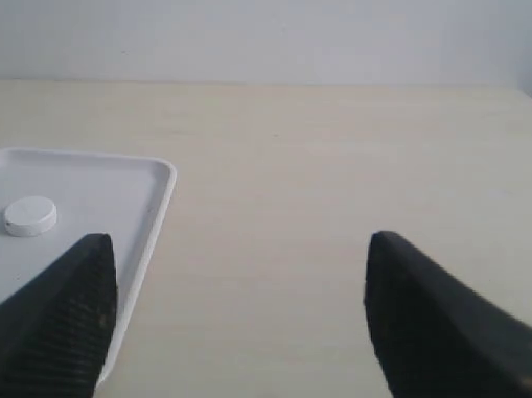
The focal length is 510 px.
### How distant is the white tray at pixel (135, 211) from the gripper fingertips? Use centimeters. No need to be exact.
34 cm

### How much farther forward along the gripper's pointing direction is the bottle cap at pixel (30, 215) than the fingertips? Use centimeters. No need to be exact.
27 cm

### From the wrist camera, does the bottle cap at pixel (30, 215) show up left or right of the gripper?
left

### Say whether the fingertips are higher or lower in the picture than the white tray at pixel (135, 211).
lower

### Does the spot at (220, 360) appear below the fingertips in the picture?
yes

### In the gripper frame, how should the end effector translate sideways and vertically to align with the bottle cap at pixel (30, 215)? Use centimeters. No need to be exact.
16 cm left, 14 cm down

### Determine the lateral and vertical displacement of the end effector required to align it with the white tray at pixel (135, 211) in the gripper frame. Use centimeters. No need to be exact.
9 cm left, 15 cm down

